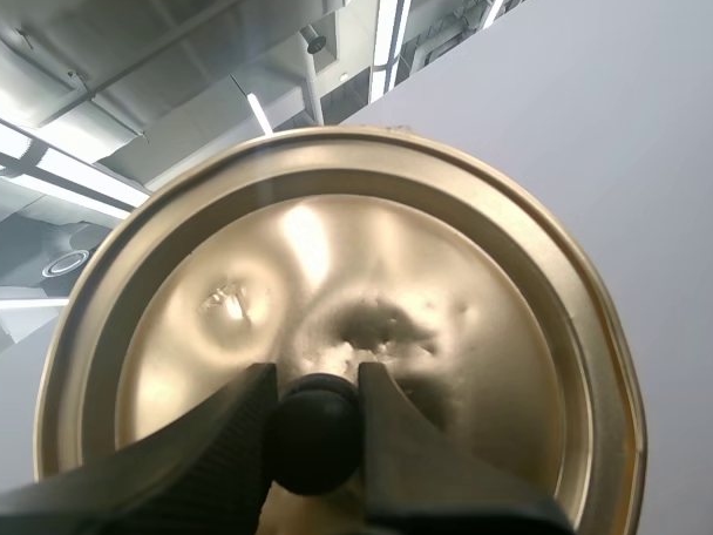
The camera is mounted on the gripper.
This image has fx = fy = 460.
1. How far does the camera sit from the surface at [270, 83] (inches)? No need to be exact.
Approximately 32 in.
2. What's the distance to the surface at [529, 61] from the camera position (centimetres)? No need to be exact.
Around 44 cm.
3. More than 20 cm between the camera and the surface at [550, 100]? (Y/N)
Y
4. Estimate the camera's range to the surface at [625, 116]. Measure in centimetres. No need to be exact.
Roughly 44 cm.
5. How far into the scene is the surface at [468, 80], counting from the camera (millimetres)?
Looks like 434 mm.
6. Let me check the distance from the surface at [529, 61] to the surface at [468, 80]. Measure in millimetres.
Roughly 64 mm.
